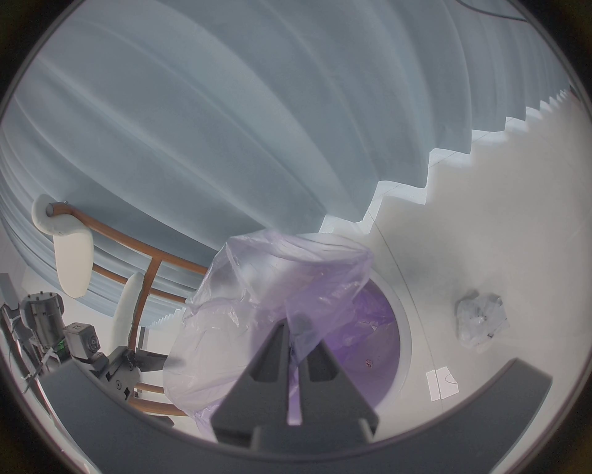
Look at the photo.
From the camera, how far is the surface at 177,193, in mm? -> 348 millimeters
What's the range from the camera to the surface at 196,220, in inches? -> 15.7 inches
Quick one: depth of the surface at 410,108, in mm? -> 189 millimeters
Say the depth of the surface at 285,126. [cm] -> 22.8 centimeters
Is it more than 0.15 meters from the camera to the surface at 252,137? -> Yes
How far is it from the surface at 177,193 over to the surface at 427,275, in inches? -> 24.8 inches
